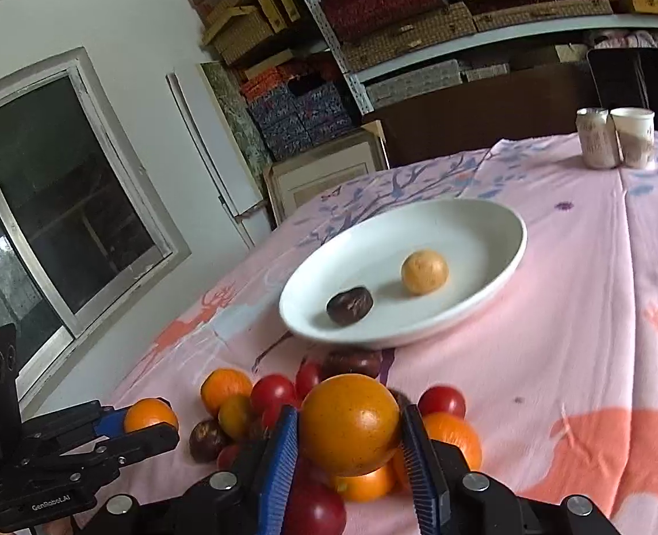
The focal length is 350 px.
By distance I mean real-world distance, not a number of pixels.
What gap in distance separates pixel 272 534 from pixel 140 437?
0.487ft

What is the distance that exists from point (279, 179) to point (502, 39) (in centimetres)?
118.9

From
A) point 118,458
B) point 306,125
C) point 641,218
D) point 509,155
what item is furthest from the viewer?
point 306,125

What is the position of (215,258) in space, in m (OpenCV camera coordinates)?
(-0.524, -0.055, 1.585)

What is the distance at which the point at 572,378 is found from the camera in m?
0.172

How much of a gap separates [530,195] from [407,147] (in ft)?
3.350

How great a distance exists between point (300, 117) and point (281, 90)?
0.179 metres

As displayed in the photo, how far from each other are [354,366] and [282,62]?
1.784 metres

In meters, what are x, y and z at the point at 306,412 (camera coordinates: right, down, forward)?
(-0.008, 0.049, 0.113)

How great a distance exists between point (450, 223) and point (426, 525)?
0.384m

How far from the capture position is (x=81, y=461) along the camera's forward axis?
135mm

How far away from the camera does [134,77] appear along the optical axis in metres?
1.297

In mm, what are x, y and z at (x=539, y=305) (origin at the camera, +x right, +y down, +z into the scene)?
(166, 25, 245)

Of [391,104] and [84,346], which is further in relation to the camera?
[391,104]

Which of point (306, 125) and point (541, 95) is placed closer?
point (541, 95)

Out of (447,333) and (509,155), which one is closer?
(447,333)

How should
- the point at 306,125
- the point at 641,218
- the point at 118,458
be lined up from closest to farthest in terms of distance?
the point at 118,458
the point at 641,218
the point at 306,125

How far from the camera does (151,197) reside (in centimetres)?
141.1

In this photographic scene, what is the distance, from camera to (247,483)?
0.239 ft

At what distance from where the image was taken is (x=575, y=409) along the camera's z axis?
15.3 centimetres

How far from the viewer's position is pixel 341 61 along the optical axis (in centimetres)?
132.5

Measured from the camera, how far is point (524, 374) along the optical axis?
19.5 centimetres

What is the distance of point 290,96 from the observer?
5.280 feet
